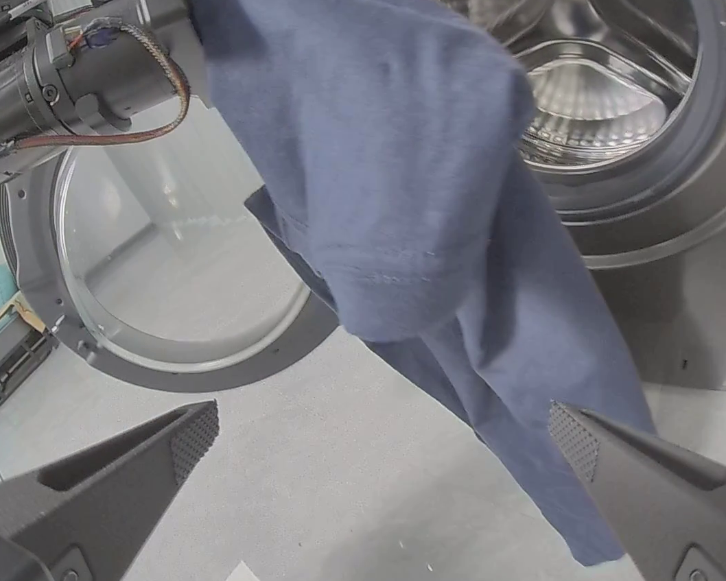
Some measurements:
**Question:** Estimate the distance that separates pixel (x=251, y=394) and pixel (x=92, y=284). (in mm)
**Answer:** 570

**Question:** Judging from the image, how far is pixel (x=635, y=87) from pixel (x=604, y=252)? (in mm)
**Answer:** 318

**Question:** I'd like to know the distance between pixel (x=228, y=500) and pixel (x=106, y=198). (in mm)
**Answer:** 598

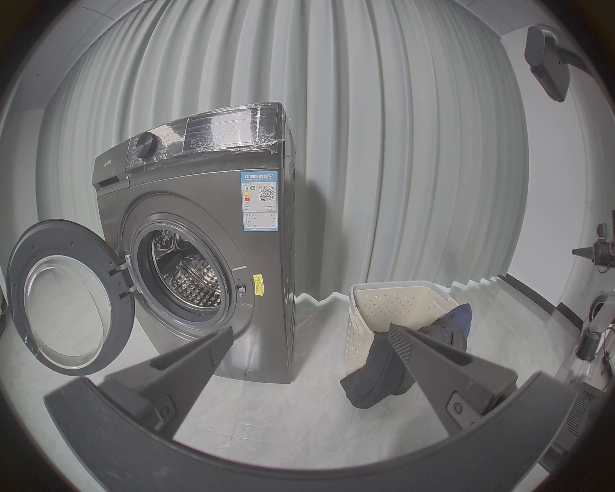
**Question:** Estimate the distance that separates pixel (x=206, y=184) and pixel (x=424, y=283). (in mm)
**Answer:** 817

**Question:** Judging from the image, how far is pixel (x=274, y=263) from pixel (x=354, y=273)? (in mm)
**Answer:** 762

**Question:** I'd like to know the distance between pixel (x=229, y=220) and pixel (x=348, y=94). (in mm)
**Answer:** 929

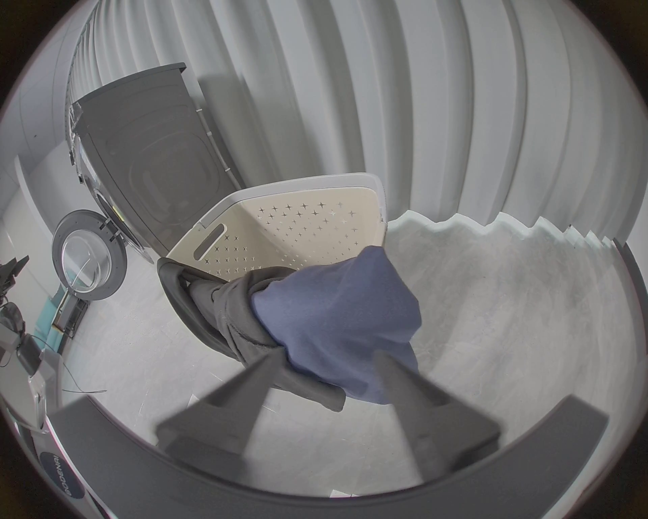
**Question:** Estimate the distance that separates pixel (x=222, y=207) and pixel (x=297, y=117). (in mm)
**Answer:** 474

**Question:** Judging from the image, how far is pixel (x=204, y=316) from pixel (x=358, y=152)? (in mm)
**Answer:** 673

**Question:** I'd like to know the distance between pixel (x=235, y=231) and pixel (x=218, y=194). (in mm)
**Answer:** 282

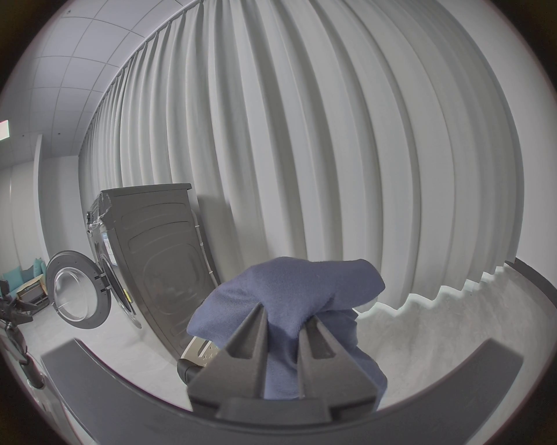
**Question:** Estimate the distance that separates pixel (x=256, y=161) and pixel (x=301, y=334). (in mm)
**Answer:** 783

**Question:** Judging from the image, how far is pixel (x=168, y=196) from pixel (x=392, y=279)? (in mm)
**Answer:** 1141

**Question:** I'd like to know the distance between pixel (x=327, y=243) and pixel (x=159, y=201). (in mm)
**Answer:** 738

